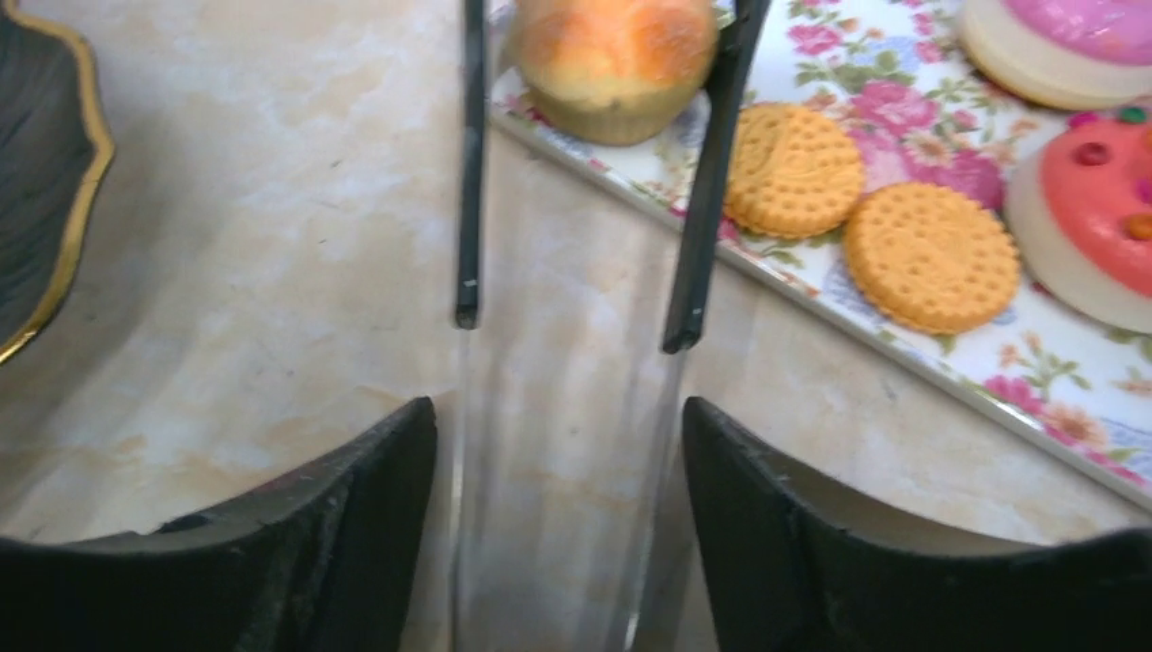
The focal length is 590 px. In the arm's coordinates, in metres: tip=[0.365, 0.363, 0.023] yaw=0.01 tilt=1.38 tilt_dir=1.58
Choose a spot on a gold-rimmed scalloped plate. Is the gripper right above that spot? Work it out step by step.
Gold-rimmed scalloped plate: at (57, 148)
Going straight down, the gripper lands at: (560, 420)
Gap right in the picture ≈ -0.128 m
Gap up in the picture ≈ 0.056 m
Picture right, in the arm's axes = (cos(yaw), sin(yaw)) = (cos(0.01), sin(0.01)) = (1.000, 0.010)
Picture up, in the arm's axes = (-sin(yaw), cos(yaw)) = (-0.010, 1.000)
Move = gap right × picture right + gap up × picture up = -0.128 × (1.000, 0.010) + 0.056 × (-0.010, 1.000) = (-0.129, 0.055) m
Goal = tip + move = (0.365, 0.363) + (-0.129, 0.055) = (0.236, 0.418) m
Length of the move = √((-0.129)² + 0.055²) = 0.140 m
Lined up (within 0.02 m)? 0.140 ≥ 0.02, so no
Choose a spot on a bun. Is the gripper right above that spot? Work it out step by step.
Bun: at (613, 55)
Going straight down, the gripper lands at: (560, 420)
Gap right in the picture ≈ 0.012 m
Gap up in the picture ≈ 0.093 m
Picture right, in the arm's axes = (cos(yaw), sin(yaw)) = (cos(0.01), sin(0.01)) = (1.000, 0.010)
Picture up, in the arm's axes = (-sin(yaw), cos(yaw)) = (-0.010, 1.000)
Move = gap right × picture right + gap up × picture up = 0.012 × (1.000, 0.010) + 0.093 × (-0.010, 1.000) = (0.011, 0.093) m
Goal = tip + move = (0.365, 0.363) + (0.011, 0.093) = (0.376, 0.456) m
Length of the move = √(0.011² + 0.093²) = 0.094 m
Lined up (within 0.02 m)? 0.094 ≥ 0.02, so no
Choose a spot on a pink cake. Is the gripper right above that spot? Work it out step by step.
Pink cake: at (1061, 50)
Going straight down, the gripper lands at: (560, 420)
Gap right in the picture ≈ 0.163 m
Gap up in the picture ≈ 0.119 m
Picture right, in the arm's axes = (cos(yaw), sin(yaw)) = (cos(0.01), sin(0.01)) = (1.000, 0.010)
Picture up, in the arm's axes = (-sin(yaw), cos(yaw)) = (-0.010, 1.000)
Move = gap right × picture right + gap up × picture up = 0.163 × (1.000, 0.010) + 0.119 × (-0.010, 1.000) = (0.162, 0.121) m
Goal = tip + move = (0.365, 0.363) + (0.162, 0.121) = (0.527, 0.484) m
Length of the move = √(0.162² + 0.121²) = 0.202 m
Lined up (within 0.02 m)? 0.202 ≥ 0.02, so no
